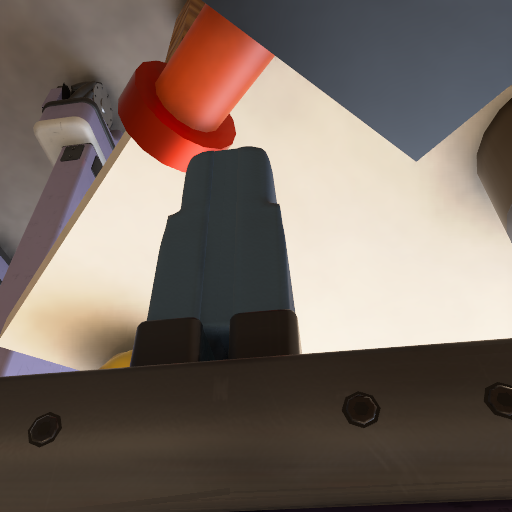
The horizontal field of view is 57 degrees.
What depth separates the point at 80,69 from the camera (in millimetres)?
986

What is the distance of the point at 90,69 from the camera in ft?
3.235

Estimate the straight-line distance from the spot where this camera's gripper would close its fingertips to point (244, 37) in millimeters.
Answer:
56

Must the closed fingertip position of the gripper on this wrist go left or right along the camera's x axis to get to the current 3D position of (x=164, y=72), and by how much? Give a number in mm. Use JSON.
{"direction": "left", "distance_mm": 28}

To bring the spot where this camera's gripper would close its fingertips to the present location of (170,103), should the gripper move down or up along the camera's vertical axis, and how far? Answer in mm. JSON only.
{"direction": "up", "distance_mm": 39}

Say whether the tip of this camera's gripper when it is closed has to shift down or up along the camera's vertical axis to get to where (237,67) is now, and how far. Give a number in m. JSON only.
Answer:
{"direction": "up", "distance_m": 0.047}

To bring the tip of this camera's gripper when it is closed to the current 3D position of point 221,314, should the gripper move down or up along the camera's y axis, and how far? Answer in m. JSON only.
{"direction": "down", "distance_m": 0.024}

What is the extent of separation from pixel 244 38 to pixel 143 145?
0.167 ft

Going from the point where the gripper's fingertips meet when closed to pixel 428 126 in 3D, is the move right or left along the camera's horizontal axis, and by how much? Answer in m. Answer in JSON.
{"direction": "right", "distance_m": 0.054}

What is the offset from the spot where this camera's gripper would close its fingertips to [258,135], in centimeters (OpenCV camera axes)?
(0.6, -5.3, 13.5)

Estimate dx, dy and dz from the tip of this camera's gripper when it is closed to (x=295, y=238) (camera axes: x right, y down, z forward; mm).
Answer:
(32, 2, 197)

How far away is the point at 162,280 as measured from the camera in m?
0.090

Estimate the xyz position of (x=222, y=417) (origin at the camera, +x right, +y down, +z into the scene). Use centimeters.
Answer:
(-0.4, 2.2, 6.3)

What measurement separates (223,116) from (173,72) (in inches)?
0.91

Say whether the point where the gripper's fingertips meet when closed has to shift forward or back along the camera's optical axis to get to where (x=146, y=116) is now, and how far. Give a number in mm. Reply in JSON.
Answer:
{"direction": "forward", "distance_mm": 33}

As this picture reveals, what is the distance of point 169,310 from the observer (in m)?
0.084

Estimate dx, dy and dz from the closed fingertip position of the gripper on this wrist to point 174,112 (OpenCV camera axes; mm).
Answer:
(-24, -37, 37)

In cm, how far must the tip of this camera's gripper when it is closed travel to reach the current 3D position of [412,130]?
5.4

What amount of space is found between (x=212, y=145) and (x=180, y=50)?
0.033m

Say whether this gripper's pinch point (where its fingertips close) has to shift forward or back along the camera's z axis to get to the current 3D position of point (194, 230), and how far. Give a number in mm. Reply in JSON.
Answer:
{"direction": "back", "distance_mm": 33}
